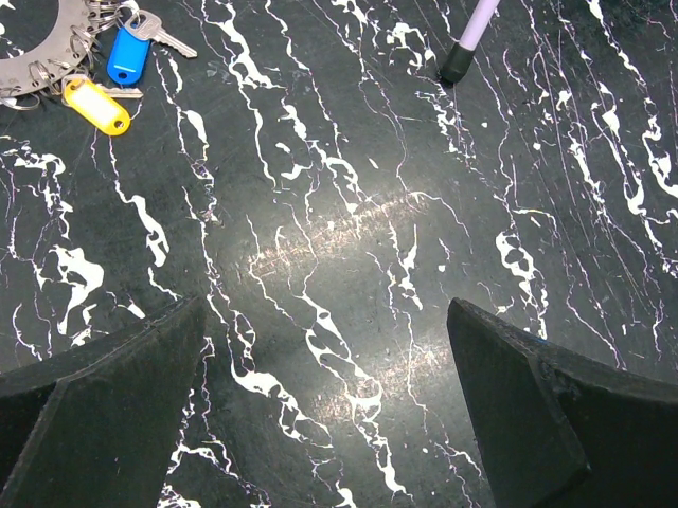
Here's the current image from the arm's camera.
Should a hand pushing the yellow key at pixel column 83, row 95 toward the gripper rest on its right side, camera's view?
no
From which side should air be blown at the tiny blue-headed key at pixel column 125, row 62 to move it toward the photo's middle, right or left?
left
